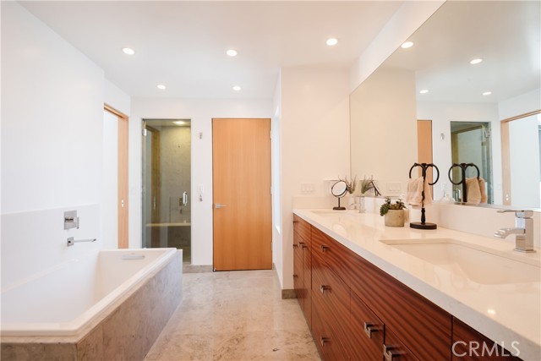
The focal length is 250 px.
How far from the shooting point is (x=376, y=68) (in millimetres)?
2057

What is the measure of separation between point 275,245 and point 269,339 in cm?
146

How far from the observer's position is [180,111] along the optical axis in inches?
137

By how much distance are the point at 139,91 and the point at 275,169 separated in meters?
2.03

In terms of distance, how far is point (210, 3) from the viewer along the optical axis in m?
1.67

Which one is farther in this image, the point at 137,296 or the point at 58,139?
the point at 58,139

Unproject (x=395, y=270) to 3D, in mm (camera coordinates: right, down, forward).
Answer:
(362, 262, 727)

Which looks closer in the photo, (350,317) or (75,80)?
(350,317)

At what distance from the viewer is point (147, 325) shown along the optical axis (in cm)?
171

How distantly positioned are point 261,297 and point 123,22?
267 centimetres

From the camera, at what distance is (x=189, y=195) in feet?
11.6

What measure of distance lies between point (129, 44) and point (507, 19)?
2.49 meters

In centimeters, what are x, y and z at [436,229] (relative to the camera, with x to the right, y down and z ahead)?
(91, 27, 137)

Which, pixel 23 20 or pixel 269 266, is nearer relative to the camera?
pixel 23 20

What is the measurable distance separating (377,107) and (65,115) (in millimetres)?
2627

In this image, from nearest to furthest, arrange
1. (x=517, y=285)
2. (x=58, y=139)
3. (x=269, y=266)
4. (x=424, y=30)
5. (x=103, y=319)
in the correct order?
1. (x=517, y=285)
2. (x=103, y=319)
3. (x=424, y=30)
4. (x=58, y=139)
5. (x=269, y=266)

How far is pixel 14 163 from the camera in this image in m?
1.63

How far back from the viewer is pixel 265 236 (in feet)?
11.5

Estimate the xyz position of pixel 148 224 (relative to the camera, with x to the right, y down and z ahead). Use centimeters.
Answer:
(-173, 62, 354)

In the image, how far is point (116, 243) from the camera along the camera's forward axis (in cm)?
318

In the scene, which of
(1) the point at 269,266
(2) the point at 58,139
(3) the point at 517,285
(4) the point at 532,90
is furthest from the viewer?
(1) the point at 269,266

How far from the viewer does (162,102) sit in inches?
137

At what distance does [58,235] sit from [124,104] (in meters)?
1.95
